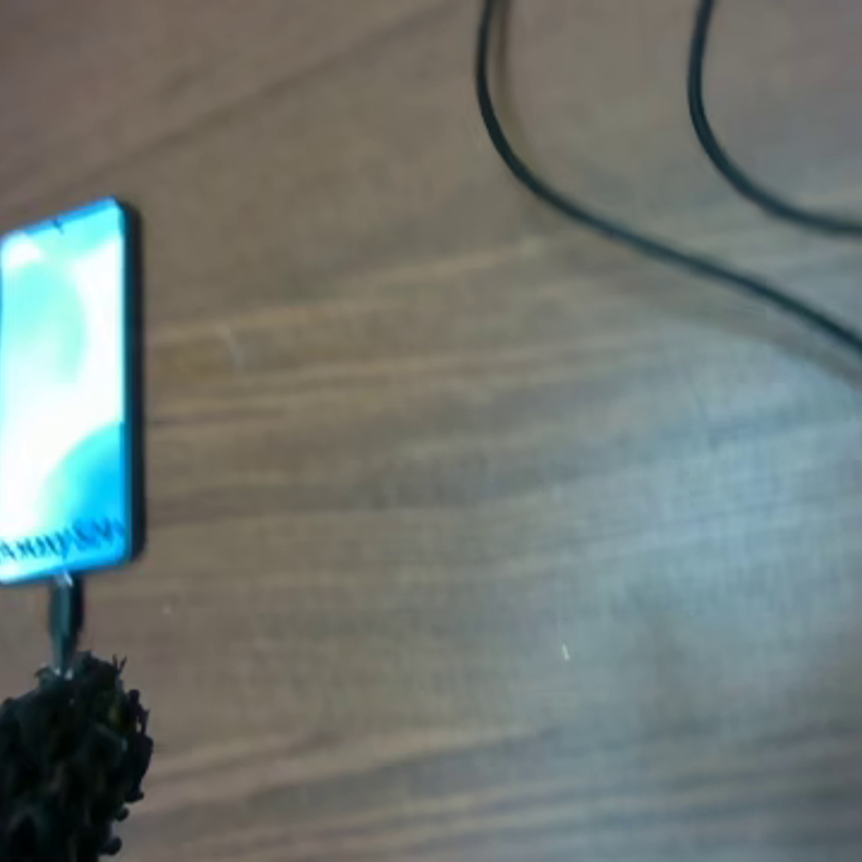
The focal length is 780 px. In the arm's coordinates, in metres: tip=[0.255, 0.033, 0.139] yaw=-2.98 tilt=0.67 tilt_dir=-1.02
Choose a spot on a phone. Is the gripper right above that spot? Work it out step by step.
Phone: at (65, 499)
Going straight down, the gripper lands at: (675, 629)
Error right in the picture ≈ -0.243 m
Error up in the picture ≈ 0.046 m
Picture right, in the arm's axes = (cos(yaw), sin(yaw)) = (cos(-2.98), sin(-2.98)) = (-0.987, -0.161)
Picture up, in the arm's axes = (-sin(yaw), cos(yaw)) = (0.161, -0.987)
Move = error right × picture right + error up × picture up = -0.243 × (-0.987, -0.161) + 0.046 × (0.161, -0.987) = (0.247, -0.006) m
New position = tip + move = (0.255, 0.033) + (0.247, -0.006) = (0.502, 0.027) m
Distance to move = √(0.247² + (-0.006)²) = 0.247 m
Lined up (within 0.02 m)? 0.247 ≥ 0.02, so no
